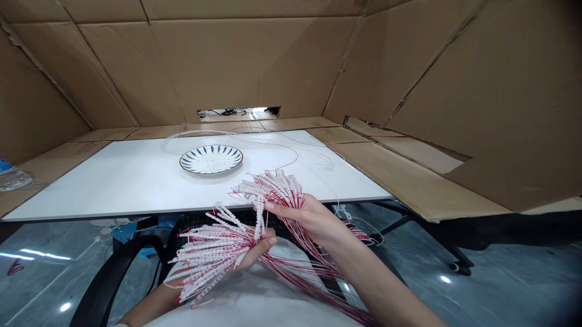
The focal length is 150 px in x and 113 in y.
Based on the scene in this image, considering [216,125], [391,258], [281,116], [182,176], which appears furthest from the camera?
[391,258]

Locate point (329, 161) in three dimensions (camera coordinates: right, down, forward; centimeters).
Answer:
(10.5, -0.8, 50.8)

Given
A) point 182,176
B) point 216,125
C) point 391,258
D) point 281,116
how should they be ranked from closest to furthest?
1. point 182,176
2. point 216,125
3. point 281,116
4. point 391,258

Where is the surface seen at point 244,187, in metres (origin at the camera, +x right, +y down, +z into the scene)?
(-0.078, 0.055, 0.246)

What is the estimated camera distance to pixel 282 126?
2.354 feet

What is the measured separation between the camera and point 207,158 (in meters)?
0.41

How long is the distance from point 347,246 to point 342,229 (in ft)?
0.08

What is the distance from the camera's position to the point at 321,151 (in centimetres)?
55.7

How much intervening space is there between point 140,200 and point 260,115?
77.4 centimetres

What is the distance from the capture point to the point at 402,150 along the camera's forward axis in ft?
2.03

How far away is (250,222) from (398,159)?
19.43 inches

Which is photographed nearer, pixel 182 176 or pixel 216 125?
pixel 182 176

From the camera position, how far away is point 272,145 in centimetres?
55.6

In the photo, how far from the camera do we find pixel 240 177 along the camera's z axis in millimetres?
370

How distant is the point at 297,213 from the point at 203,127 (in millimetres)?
647

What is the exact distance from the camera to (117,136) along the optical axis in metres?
0.43

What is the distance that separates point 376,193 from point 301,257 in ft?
0.82

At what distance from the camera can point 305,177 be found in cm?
41.9

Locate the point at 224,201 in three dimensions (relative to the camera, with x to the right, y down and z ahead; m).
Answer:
(-0.141, 0.111, 0.299)

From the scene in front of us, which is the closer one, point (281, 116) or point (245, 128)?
point (245, 128)

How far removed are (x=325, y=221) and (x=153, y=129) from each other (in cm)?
79.1

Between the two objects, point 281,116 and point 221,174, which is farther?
point 281,116

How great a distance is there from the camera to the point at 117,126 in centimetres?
47.9
